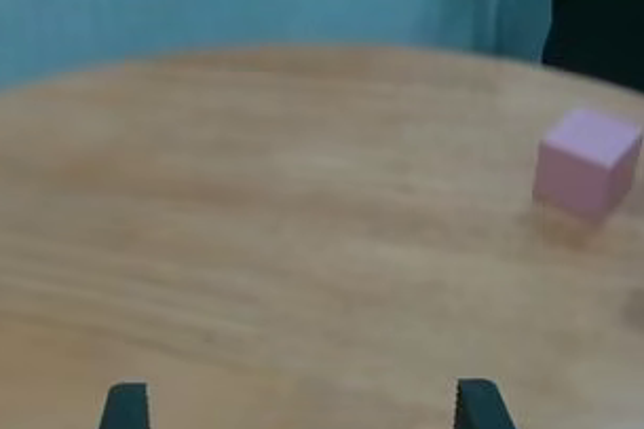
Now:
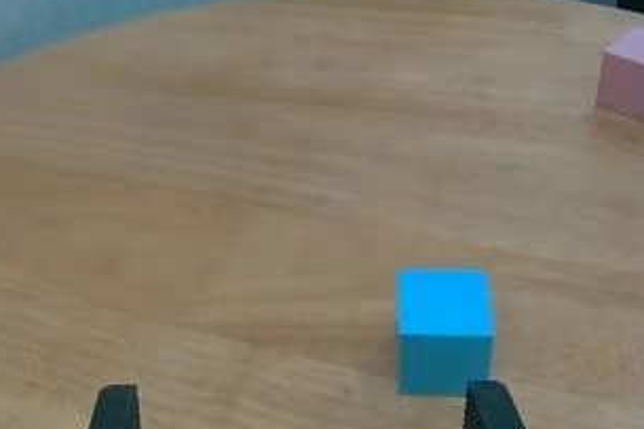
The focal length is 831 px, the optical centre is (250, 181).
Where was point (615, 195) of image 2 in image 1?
[556, 324]
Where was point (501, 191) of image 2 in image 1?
[423, 320]
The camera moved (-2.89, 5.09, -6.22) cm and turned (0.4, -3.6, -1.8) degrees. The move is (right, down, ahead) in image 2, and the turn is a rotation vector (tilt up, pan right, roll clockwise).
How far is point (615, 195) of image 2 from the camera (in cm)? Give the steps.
Same point in image 1: (556, 324)
Lens distortion: small
Corrected for the turn = (556, 324) rotated by (-0.4, 3.6, 1.8) degrees = (612, 344)
Disparity in y = 344 - 195 = 149 px
Pixels from centre = 344 - 181 = 163 px
Depth = (focal length · move down - pixels from centre · move ahead) / disparity = (831 · 5.09 - 163 · (-6.22)) / 149 = (4229.79 - (-1013.86)) / 149 = 5243.65 / 149 = 35.2 cm
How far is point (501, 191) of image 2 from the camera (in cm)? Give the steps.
Same point in image 1: (423, 320)
Lens distortion: small
Corrected for the turn = (423, 320) rotated by (-0.4, 3.6, 1.8) degrees = (474, 334)
Disparity in y = 334 - 191 = 143 px
Pixels from centre = 334 - 181 = 153 px
Depth = (focal length · move down - pixels from centre · move ahead) / disparity = (831 · 5.09 - 153 · (-6.22)) / 143 = (4229.79 - (-951.66)) / 143 = 5181.45 / 143 = 36.2 cm
